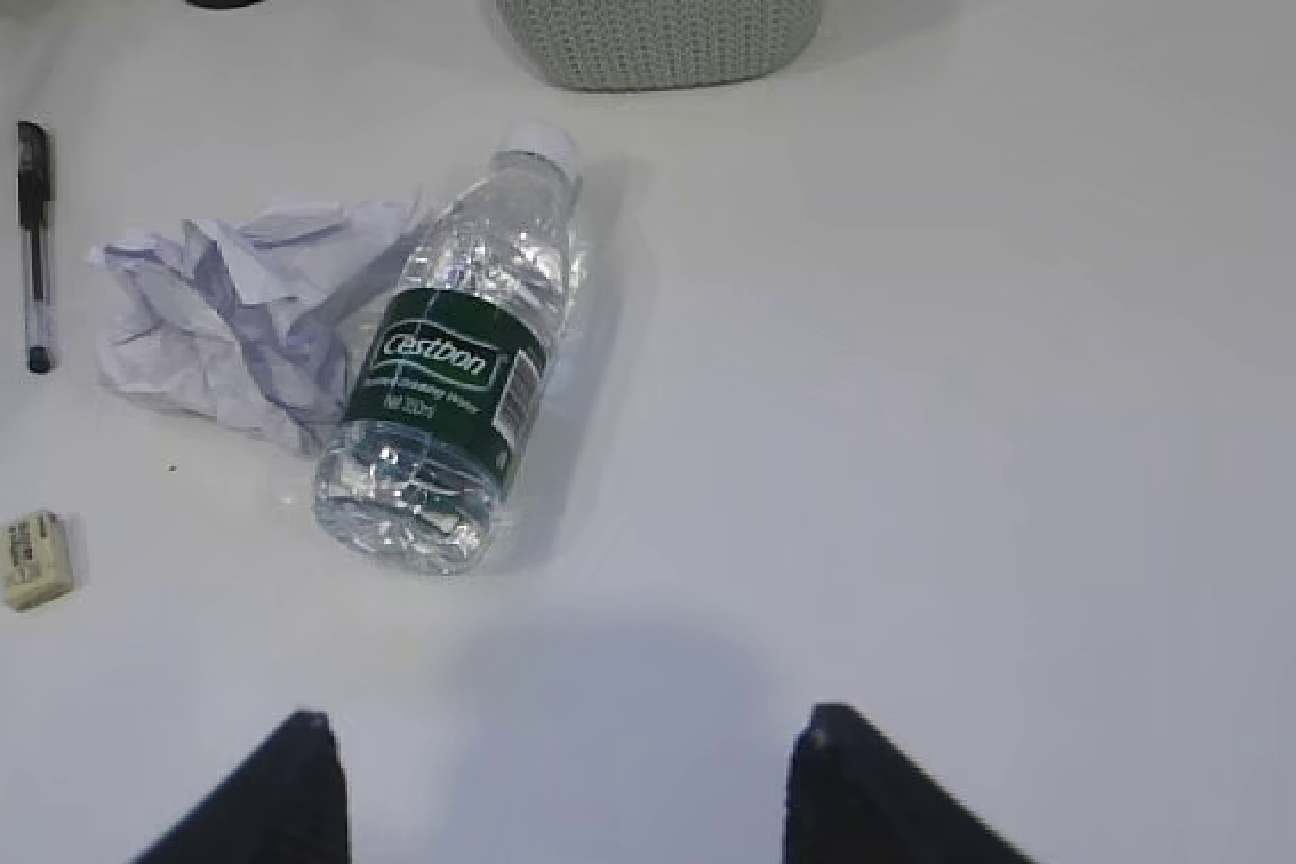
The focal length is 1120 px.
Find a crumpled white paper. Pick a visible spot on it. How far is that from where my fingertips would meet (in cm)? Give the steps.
Where the fingertips would meet: at (557, 738), depth ≈ 12.1 cm
Crumpled white paper: at (234, 309), depth ≈ 36.1 cm
Ahead = object depth - fingertip depth = 36.1 - 12.1 = 24.0 cm
Right of the fingertips ≈ -10.6 cm
Down from the fingertips ≈ -8.8 cm
Distance = √(ahead² + right² + down²) = √(24.0² + (-10.6)² + (-8.8)²) = 27.7 cm
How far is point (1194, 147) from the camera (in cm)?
41.6
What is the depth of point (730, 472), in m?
0.390
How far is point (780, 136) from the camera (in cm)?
45.7
